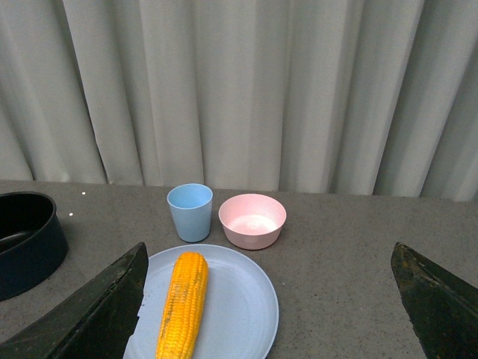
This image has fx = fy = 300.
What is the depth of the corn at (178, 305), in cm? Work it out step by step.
Real span ≈ 4.9 cm
Edges: (165, 303), (203, 310)
Span in the image = √((203 − 165)² + (310 − 303)²) = 39 px
Depth = focal length × real span / span in the image = 300 × 4.9 / 39 = 37.7 cm
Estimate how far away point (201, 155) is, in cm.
65.7
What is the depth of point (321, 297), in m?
0.432
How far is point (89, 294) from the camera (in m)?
0.073
